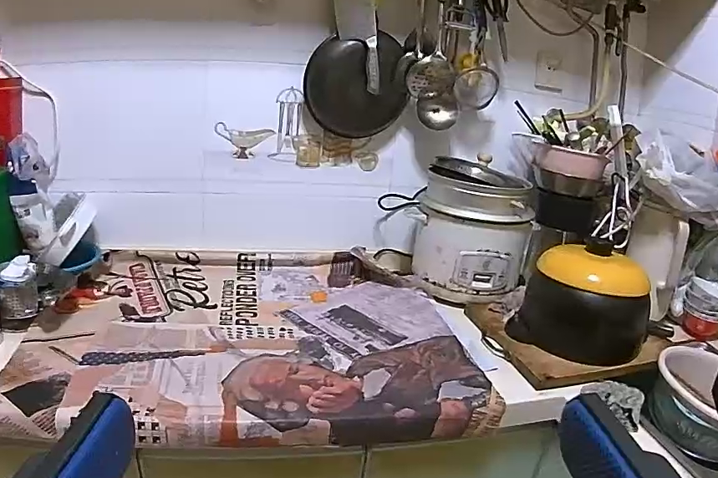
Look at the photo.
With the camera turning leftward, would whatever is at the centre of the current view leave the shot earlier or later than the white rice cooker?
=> later
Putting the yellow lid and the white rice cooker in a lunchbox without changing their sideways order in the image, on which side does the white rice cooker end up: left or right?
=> left
